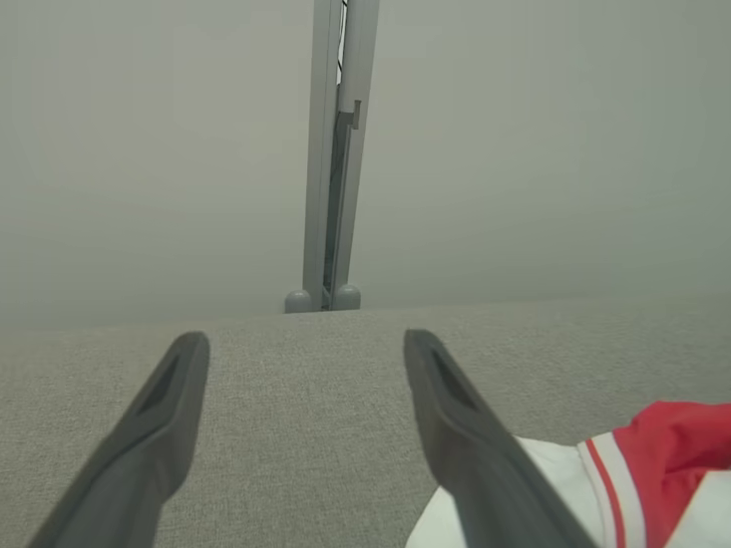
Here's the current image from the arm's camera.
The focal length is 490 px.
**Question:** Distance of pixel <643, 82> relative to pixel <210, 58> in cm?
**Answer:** 56.5 centimeters

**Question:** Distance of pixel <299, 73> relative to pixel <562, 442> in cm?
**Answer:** 47.5 centimeters

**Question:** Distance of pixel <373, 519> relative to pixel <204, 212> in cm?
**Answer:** 48.6 centimeters

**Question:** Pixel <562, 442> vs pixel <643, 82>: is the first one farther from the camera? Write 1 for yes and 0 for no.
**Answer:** 0

